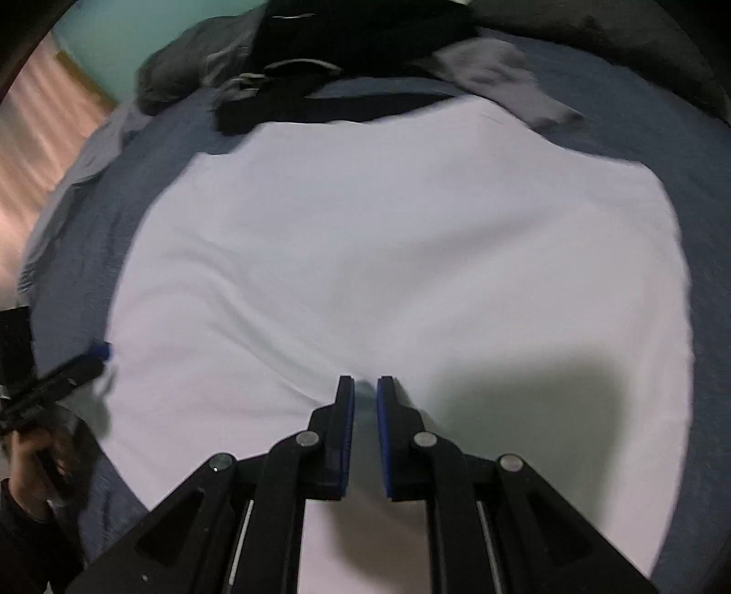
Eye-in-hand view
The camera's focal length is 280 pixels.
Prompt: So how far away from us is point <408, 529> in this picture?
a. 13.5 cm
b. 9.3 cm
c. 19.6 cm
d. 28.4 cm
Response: b.

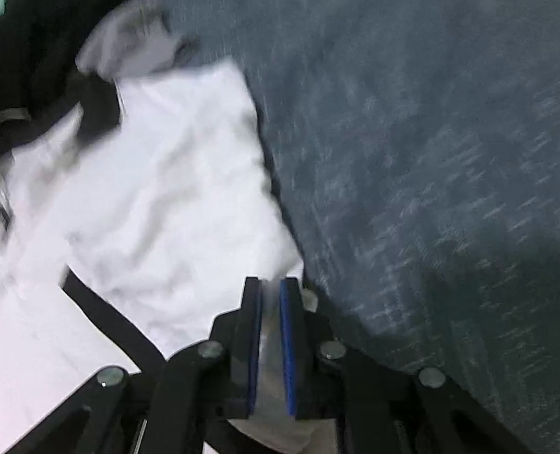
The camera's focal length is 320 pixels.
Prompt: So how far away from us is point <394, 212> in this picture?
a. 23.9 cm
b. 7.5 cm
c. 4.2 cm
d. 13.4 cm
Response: d.

